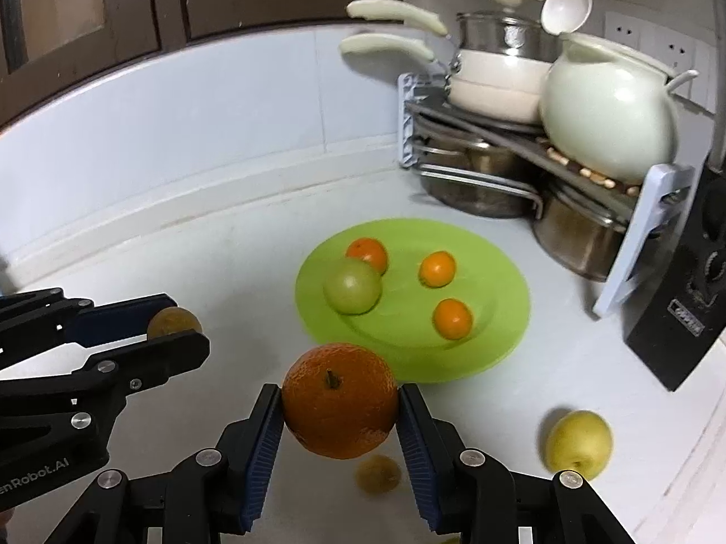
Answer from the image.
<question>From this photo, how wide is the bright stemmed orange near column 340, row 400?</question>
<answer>3.7 centimetres.</answer>
